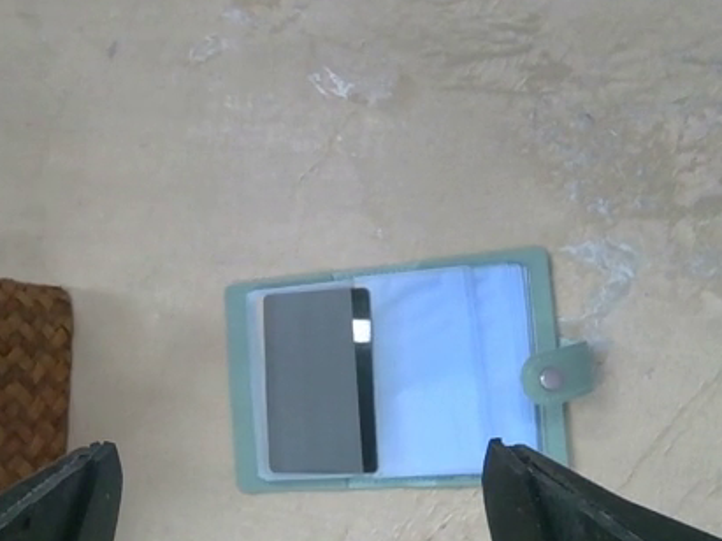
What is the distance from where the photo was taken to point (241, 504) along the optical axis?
38.1cm

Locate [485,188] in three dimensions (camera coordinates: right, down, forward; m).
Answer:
(0.058, -0.038, 0.366)

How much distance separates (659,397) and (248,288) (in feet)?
0.660

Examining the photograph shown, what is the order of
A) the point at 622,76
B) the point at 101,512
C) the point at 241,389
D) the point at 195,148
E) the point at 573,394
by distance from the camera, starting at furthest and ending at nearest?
the point at 195,148, the point at 241,389, the point at 622,76, the point at 573,394, the point at 101,512

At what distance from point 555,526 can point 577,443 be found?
0.794 feet

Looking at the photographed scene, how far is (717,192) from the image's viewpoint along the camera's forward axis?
0.338 m

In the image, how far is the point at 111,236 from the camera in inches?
16.64

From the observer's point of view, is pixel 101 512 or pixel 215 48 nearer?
pixel 101 512

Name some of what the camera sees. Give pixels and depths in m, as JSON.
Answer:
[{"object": "grey card", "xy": [318, 382], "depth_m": 0.361}]

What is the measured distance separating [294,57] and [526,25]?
0.118 meters

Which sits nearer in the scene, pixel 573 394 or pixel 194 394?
pixel 573 394

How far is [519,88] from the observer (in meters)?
0.368

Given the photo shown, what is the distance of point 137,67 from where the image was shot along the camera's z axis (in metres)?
0.431

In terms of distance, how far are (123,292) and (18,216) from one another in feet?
0.293

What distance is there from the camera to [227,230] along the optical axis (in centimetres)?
40.2

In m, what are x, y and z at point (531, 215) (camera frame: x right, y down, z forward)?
(0.078, -0.025, 0.359)

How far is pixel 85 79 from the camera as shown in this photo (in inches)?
17.37

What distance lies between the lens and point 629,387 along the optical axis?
0.338 metres
